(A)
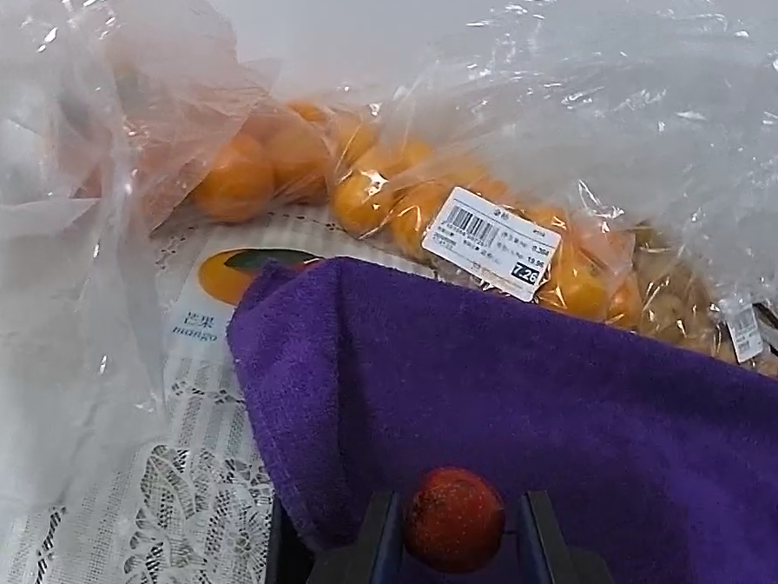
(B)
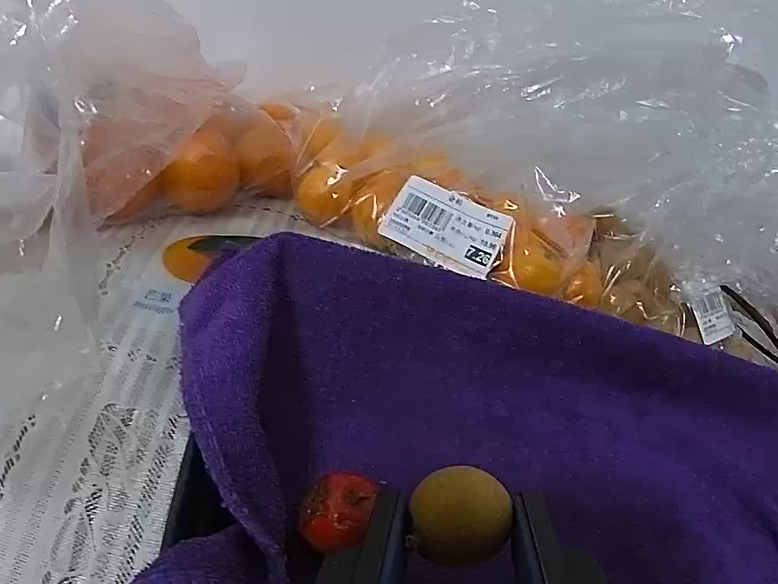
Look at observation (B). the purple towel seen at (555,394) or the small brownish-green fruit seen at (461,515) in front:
small brownish-green fruit
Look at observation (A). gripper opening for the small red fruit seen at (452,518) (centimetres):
2.2
